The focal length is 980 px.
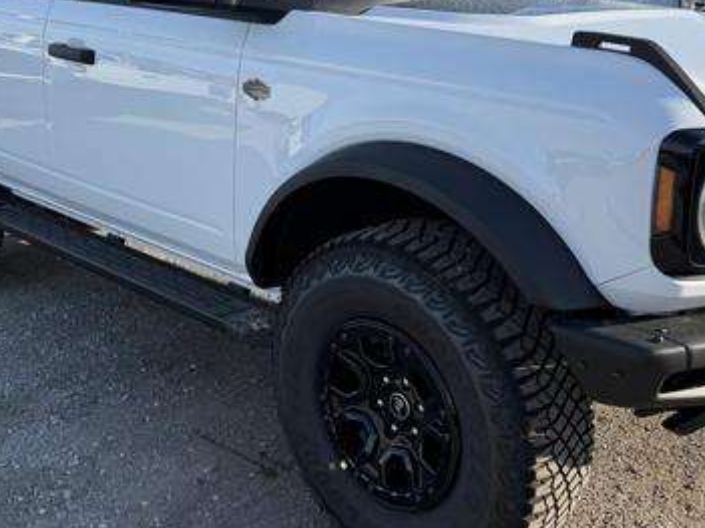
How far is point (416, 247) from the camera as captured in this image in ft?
8.14

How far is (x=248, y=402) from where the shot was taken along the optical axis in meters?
3.72

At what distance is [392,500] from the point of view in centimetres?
270

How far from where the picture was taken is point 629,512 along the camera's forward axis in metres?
3.01

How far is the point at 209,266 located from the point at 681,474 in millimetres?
1714

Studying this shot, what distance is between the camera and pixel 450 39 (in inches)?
97.0

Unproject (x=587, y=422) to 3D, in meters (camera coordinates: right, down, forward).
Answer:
(0.58, 0.39, 2.41)

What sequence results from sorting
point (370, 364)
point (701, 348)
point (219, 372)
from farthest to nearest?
point (219, 372), point (370, 364), point (701, 348)

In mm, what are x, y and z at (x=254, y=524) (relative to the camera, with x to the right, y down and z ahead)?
(-293, 783, 3003)

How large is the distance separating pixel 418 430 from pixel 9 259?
3425mm

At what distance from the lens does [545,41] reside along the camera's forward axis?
2380 millimetres

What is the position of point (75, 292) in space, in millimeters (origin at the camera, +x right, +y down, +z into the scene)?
(-1340, 133, 4836)

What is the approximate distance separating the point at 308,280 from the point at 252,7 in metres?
0.83

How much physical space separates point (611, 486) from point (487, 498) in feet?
2.95

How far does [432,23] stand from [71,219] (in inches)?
82.3

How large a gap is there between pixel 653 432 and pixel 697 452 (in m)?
0.18

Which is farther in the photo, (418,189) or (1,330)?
(1,330)

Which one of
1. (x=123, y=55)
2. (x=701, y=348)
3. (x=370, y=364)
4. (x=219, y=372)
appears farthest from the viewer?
(x=219, y=372)

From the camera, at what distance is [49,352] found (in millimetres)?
4194

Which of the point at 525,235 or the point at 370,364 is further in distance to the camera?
the point at 370,364

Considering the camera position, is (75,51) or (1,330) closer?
(75,51)

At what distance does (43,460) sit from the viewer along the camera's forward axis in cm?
336

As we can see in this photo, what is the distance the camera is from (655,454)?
3.31m
